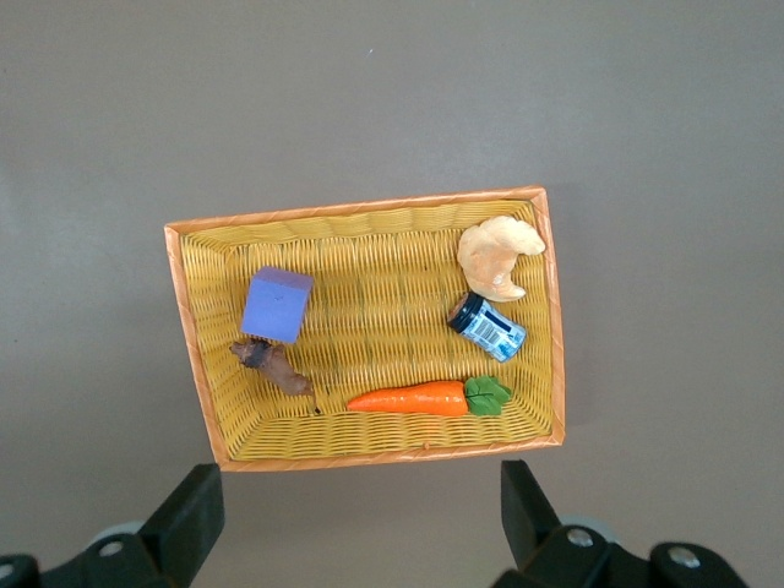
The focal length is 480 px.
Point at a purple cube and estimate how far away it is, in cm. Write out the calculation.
Pixel: (278, 293)
Endpoints: (269, 339), (284, 271)
Span in pixels = √((284 - 269)² + (339 - 271)²) = 70 px
Physical span ≈ 7.7 cm
Distance from the camera = focal length × physical span / span in pixels = 480 × 7.7 / 70 = 52.8 cm
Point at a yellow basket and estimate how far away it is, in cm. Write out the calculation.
Pixel: (380, 260)
Endpoints: (189, 352), (560, 314)
Span in pixels = √((560 - 189)² + (352 - 314)²) = 373 px
Physical span ≈ 39.4 cm
Distance from the camera = focal length × physical span / span in pixels = 480 × 39.4 / 373 = 50.7 cm
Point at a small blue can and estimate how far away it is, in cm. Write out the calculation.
Pixel: (474, 319)
Endpoints: (457, 305), (517, 350)
Span in pixels = √((517 - 457)² + (350 - 305)²) = 75 px
Physical span ≈ 8.1 cm
Distance from the camera = focal length × physical span / span in pixels = 480 × 8.1 / 75 = 51.8 cm
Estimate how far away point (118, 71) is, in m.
0.53
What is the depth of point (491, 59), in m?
0.52
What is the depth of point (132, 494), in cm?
61.5
